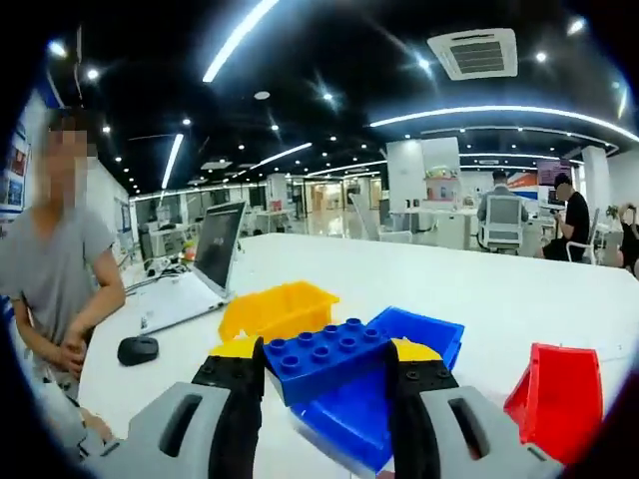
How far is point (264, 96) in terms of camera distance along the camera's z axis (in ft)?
8.17

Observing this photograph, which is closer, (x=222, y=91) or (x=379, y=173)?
(x=222, y=91)

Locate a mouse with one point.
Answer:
(138,349)

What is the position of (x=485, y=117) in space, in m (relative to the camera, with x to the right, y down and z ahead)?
(3.201, -2.459, 2.687)

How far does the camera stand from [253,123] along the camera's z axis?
328.3cm

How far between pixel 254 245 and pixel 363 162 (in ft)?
15.63

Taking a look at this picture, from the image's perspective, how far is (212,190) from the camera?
4.88 metres

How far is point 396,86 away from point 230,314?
3.38m

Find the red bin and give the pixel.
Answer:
[559, 399]

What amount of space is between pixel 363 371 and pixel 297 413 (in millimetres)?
124

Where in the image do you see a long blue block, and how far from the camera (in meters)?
[327,357], 0.090 meters

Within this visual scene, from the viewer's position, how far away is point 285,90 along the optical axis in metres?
2.44

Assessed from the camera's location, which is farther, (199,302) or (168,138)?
(168,138)

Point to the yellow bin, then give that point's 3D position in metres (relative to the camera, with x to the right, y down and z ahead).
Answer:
(275, 309), at (-0.086, 0.121, 0.350)

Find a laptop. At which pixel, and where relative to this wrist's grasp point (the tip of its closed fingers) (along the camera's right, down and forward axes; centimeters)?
(205, 264), offset (-37.1, 1.7, 43.6)

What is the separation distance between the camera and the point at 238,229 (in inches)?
18.08

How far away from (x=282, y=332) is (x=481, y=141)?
6.12 meters

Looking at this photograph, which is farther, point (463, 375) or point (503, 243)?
point (503, 243)

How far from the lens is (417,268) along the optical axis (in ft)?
1.94

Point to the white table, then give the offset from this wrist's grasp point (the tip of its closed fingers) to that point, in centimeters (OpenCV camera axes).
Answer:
(449, 289), offset (28.8, 6.1, 30.2)

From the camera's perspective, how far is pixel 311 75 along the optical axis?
2150mm

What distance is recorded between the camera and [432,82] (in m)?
2.07

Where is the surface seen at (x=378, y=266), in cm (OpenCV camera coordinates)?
(17.3, 8.1, 64.8)
